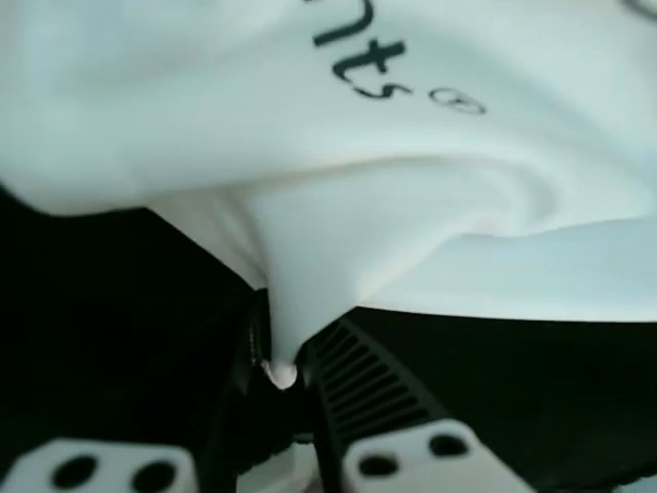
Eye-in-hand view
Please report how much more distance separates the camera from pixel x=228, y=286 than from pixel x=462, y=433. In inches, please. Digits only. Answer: 2.7
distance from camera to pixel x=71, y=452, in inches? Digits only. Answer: 3.2
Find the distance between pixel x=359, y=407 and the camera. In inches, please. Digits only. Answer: 4.1
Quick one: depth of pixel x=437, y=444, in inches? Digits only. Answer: 3.6
